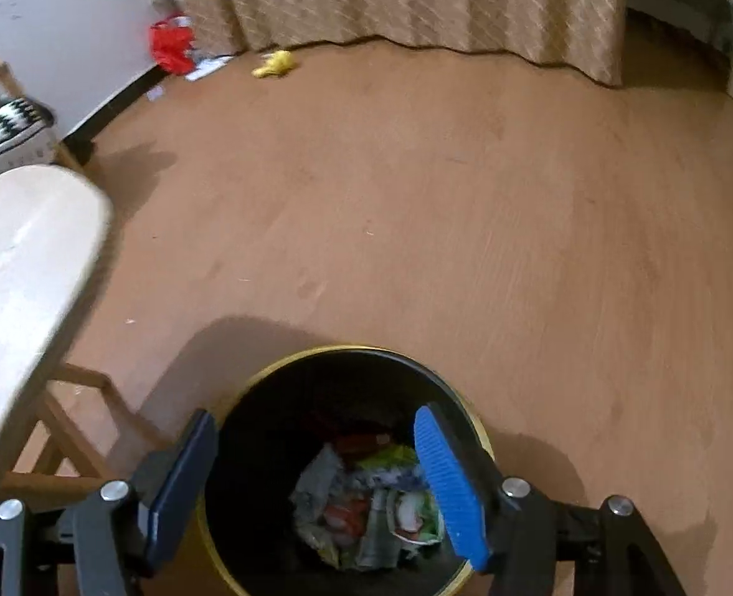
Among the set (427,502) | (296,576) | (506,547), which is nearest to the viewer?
(506,547)

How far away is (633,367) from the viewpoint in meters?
0.53

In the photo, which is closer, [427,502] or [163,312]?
[427,502]

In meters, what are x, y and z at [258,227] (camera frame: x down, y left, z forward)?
(-0.157, 0.237, 0.813)

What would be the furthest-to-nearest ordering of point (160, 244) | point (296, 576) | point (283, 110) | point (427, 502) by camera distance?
point (283, 110) > point (160, 244) > point (427, 502) > point (296, 576)

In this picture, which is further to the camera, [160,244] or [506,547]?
[160,244]

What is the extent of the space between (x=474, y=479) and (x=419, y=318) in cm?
55.6

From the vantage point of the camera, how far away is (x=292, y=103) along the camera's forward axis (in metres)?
1.13

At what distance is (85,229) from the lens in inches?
7.43

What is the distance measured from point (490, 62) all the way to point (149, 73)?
5.516 feet

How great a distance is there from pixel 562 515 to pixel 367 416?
1.287 feet

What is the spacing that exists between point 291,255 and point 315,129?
0.47 meters

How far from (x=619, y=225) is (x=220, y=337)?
0.86 meters

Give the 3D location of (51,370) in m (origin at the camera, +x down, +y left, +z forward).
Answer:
(0.037, 0.165, 0.148)

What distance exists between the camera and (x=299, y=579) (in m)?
0.32

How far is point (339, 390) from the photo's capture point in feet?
1.30

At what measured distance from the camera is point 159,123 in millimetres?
1279

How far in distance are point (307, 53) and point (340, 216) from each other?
3.549ft

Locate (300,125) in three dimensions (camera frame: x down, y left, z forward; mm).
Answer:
(-511, 182, 1037)

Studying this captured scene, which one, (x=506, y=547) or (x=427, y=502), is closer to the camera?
(x=506, y=547)

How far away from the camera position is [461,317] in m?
0.63

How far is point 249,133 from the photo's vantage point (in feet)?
3.49

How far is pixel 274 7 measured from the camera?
4.222ft
